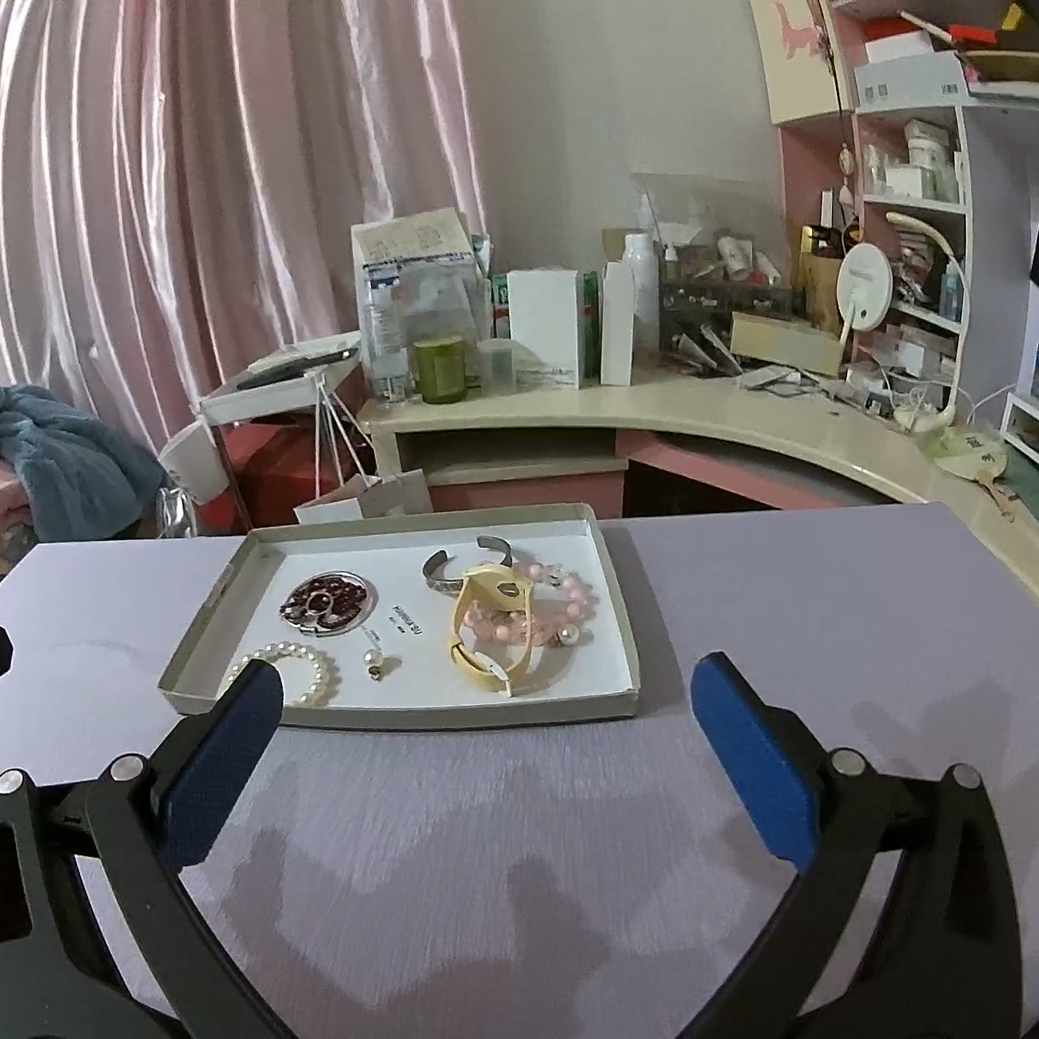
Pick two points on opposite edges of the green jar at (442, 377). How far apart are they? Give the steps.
True size ≈ 9.7 cm
Edge pixels: (438, 339), (446, 403)
Size in the image = √((446 - 438)² + (403 - 339)²) = 64 px
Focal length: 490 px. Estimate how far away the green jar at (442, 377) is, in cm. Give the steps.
Depth = focal length · true size / size in the image = 490 · 9.7 / 64 = 74.3 cm
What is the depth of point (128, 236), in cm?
74.9
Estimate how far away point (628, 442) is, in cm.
71.9
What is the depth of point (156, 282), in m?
0.813
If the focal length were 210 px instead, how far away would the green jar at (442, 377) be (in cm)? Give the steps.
Depth = focal length · true size / size in the image = 210 · 9.7 / 64 = 31.8 cm
